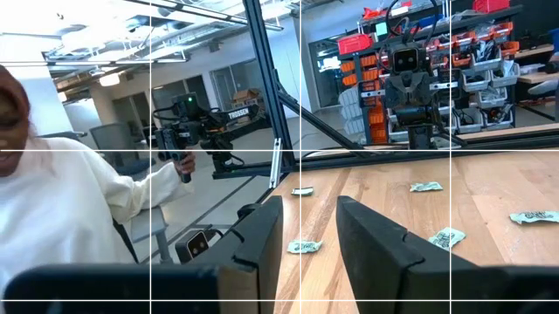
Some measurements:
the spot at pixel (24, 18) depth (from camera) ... 350 cm
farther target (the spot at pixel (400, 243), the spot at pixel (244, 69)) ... the spot at pixel (244, 69)
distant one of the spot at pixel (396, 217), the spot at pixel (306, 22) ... the spot at pixel (306, 22)
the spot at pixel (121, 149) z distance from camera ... 350 cm
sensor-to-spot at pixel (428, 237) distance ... 40 cm
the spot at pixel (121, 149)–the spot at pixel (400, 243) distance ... 397 cm
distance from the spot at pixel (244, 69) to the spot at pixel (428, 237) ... 463 cm
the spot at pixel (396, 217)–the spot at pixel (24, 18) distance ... 489 cm
